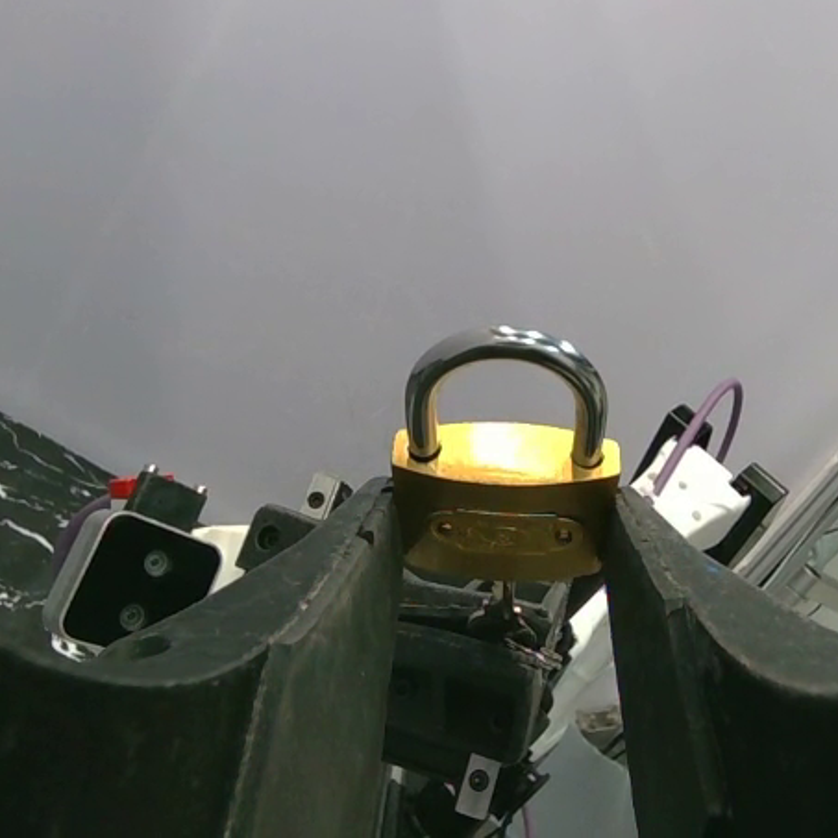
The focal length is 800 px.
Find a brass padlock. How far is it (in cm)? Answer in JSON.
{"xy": [504, 485], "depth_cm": 12.7}
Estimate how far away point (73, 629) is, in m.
0.254
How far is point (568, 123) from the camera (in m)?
0.757
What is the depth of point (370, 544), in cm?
11.1
